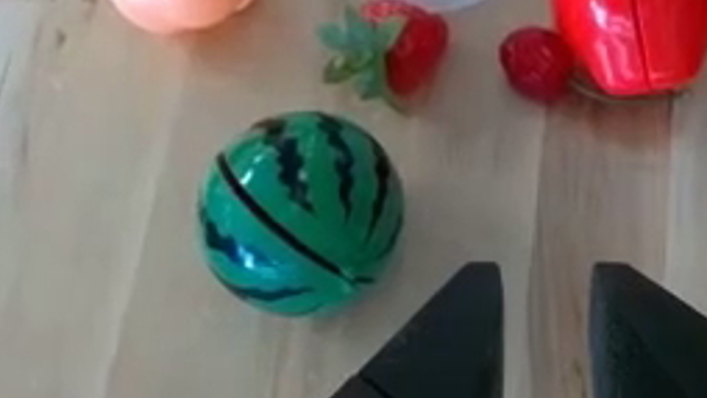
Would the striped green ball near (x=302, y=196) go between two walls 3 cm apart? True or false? False
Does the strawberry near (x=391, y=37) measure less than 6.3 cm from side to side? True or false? True
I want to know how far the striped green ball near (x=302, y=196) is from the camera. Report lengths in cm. About 25.1 cm
